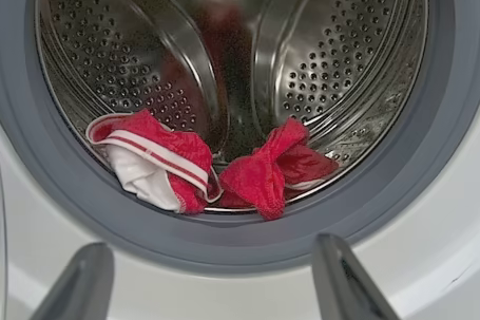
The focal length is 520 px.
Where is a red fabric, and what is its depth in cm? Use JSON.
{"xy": [286, 166], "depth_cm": 43.9}
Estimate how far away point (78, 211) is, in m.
0.357
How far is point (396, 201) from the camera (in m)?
0.371
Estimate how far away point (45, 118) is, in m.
0.340
